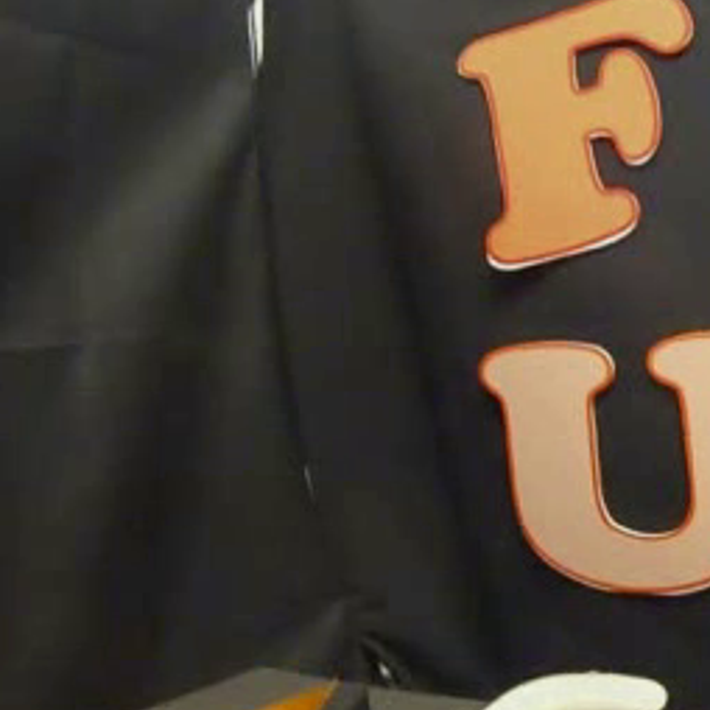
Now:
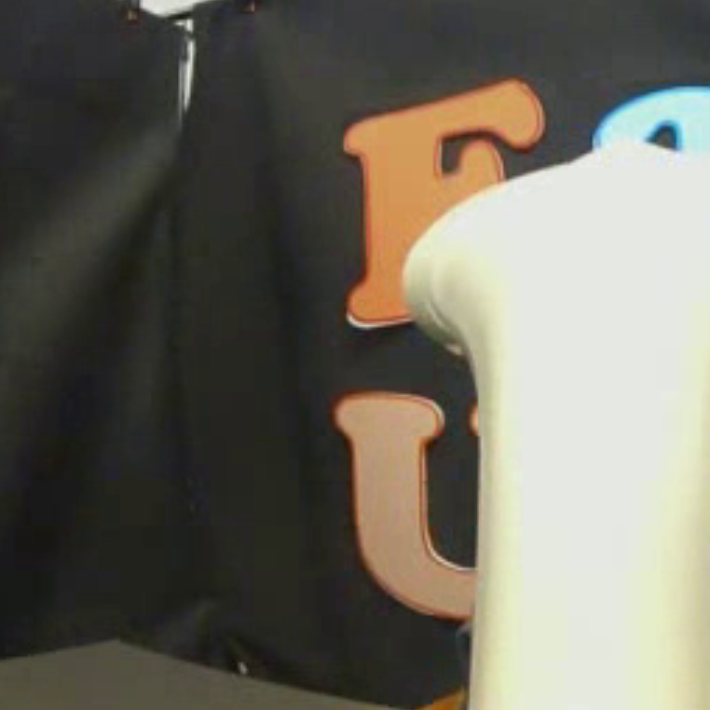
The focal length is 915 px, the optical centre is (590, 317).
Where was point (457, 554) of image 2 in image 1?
[645, 518]
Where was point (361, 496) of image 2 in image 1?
[519, 463]
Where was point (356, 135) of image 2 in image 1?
[472, 57]
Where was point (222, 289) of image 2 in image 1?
[331, 244]
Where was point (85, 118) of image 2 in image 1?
[151, 68]
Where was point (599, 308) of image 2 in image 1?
out of view
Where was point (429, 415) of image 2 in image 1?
[595, 361]
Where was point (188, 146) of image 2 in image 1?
[269, 91]
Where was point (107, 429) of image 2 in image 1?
[216, 414]
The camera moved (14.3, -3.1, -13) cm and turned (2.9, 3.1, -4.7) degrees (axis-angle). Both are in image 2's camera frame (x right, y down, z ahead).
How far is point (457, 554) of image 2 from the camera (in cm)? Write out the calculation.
In image 1: (645, 518)
Lens distortion: too large to triangulate
Depth by eye ≈ 102.8 cm
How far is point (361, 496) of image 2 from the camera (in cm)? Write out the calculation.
In image 1: (519, 463)
Lens distortion: too large to triangulate
Depth by eye ≈ 107.8 cm
